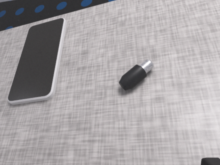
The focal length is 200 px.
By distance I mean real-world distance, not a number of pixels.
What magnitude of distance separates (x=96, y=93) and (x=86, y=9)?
158 millimetres

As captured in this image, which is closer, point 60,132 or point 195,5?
point 60,132

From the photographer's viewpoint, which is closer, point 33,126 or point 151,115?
point 151,115

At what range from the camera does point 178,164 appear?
0.570ft

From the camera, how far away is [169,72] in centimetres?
22.0

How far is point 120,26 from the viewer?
0.913 ft

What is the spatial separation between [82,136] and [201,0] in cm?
21.6

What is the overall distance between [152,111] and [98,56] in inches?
4.02

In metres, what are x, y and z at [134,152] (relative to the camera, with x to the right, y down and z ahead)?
(0.022, 0.063, 0.188)

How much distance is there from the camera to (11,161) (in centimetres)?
22.0

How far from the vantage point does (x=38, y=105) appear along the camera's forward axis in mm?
250

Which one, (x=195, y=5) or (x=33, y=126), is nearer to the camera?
(x=33, y=126)

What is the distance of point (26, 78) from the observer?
27.0 centimetres

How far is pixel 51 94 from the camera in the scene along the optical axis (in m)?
0.24

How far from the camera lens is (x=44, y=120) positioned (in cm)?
23.6

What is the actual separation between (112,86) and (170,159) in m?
0.09

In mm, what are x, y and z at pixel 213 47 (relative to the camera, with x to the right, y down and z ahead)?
(107, -37, 220)

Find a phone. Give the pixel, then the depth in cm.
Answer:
(38,63), 27.7 cm

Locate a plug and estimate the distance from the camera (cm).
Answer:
(135,75), 21.2 cm
